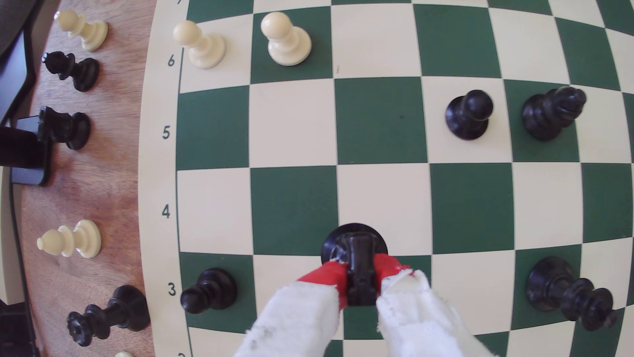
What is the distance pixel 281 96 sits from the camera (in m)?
0.168

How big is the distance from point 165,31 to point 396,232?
0.148 meters

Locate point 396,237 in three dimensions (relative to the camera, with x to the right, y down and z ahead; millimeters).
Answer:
(25, 20, 159)

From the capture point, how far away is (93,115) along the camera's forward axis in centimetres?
18.2

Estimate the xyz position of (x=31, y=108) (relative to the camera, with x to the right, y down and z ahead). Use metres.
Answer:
(-0.204, -0.053, 0.192)

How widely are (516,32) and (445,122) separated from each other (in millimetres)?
59

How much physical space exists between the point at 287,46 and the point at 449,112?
7.1 centimetres

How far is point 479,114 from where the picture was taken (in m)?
0.132

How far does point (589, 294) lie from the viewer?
104 millimetres

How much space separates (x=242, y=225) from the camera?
6.59 inches

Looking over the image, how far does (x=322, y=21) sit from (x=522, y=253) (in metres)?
0.132

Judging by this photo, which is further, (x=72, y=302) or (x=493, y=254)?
(x=72, y=302)

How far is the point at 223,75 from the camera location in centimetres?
17.2

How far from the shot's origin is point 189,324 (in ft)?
0.558

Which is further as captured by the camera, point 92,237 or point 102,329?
point 92,237

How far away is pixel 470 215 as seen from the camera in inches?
6.13

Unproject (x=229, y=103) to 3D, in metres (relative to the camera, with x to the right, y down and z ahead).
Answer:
(-0.045, -0.036, 0.171)

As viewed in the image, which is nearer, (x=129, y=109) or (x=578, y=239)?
(x=578, y=239)

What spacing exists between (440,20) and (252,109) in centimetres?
9.1

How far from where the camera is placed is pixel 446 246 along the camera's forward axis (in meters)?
0.156
